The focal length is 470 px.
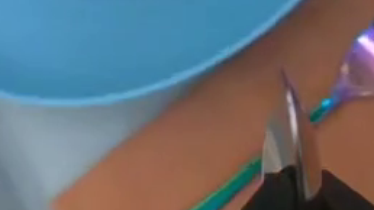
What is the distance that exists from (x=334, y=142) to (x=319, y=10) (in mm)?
50

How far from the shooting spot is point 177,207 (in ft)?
0.651

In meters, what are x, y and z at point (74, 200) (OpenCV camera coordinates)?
(-0.049, 0.043, 0.219)

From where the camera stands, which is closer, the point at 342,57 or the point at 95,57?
the point at 342,57

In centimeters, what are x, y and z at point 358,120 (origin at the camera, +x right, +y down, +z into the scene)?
(6.4, 0.6, 17.0)

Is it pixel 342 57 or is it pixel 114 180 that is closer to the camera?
pixel 342 57

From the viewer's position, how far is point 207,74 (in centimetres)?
19.1

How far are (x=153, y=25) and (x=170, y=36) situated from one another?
0.010 meters

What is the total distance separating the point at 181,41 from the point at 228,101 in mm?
31

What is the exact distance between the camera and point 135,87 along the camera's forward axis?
168 millimetres

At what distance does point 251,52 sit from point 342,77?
0.120 feet

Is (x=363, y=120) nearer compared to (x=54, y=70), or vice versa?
(x=363, y=120)

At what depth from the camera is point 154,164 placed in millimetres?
202

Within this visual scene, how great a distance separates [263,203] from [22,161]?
171 mm

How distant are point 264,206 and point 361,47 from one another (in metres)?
0.107

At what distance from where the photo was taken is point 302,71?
0.579ft

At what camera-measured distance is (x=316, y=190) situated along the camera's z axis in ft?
0.299

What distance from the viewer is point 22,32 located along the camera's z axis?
211 mm

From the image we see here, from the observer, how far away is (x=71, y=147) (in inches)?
8.71

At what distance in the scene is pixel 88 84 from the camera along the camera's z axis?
0.604ft

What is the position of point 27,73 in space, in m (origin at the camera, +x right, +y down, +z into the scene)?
(-0.062, -0.013, 0.198)
